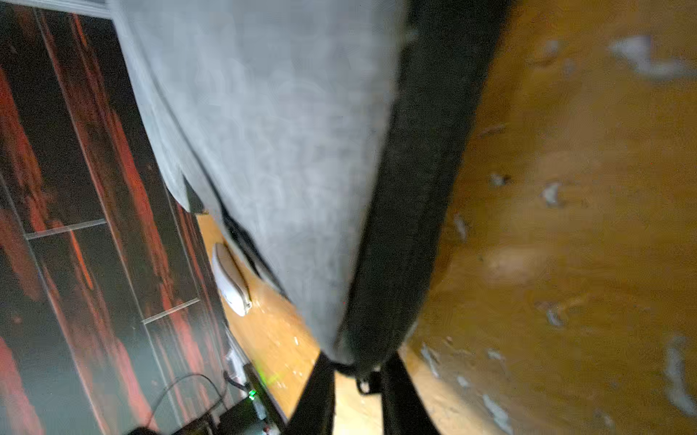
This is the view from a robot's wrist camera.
From this vantage point, how far off is the spot at pixel column 434, row 262?
Answer:
About 0.077 m.
Guess how far the spot at pixel column 489, row 270 is from the lens.
Answer:
About 0.065 m.
Would you say the spot at pixel column 441, row 349 or the spot at pixel column 542, row 407 is farther from the camera?
Answer:
The spot at pixel column 441, row 349.
Could you check if the spot at pixel column 77, row 261 is closer to the camera than 1 m?
Answer:
Yes.
What's the z-distance of the spot at pixel column 82, row 419 from the camera?
Answer:
About 0.520 m.
Depth of the spot at pixel column 78, row 304 from the viewer?
Answer:
About 0.514 m.
What's the as-the-crow-flies distance from the spot at pixel column 489, row 270 to the spot at pixel column 441, row 349?
Answer:
About 0.036 m.
